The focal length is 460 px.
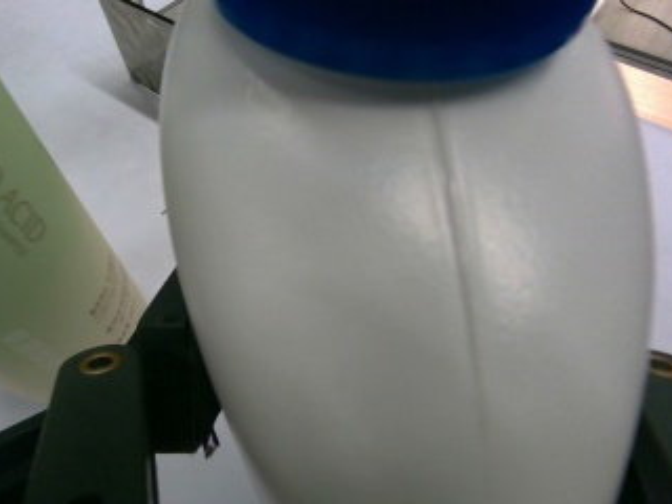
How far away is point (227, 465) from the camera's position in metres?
0.210

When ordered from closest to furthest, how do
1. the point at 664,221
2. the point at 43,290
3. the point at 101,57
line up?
the point at 43,290, the point at 664,221, the point at 101,57

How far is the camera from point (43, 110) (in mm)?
327

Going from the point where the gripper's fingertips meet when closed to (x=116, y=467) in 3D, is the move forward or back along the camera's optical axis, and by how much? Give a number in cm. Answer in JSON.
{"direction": "back", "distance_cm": 6.1}

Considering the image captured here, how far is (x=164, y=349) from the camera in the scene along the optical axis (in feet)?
0.245

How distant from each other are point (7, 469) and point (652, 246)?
28.8 cm

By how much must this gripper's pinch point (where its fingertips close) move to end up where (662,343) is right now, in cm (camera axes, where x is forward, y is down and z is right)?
(14.3, 4.3, 17.4)

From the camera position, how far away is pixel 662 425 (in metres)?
0.061

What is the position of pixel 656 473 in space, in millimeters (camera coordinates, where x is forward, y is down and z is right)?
(56, 26, 38)

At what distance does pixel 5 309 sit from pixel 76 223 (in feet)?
0.127

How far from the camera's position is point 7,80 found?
1.124ft

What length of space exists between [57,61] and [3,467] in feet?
1.289

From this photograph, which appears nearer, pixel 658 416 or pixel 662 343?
pixel 658 416

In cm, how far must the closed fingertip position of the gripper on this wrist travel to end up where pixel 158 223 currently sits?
20.1

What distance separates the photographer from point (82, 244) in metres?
0.170

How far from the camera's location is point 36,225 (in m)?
0.140

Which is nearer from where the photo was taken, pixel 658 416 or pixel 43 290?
pixel 658 416

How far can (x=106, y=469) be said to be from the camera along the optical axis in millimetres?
51

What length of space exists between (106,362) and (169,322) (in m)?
0.012

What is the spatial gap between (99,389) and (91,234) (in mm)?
135

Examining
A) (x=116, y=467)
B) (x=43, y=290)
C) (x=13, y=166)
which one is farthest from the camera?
(x=43, y=290)

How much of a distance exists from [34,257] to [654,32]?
6.326ft

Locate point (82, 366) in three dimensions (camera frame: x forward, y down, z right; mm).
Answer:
(68, 18, -39)

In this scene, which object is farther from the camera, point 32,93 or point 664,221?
point 32,93

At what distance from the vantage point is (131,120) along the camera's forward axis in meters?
0.325

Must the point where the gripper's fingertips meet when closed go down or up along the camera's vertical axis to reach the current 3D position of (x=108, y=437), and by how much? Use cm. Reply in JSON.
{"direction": "down", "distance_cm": 1.7}

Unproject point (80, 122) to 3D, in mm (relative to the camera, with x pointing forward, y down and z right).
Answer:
(321, -95, -187)
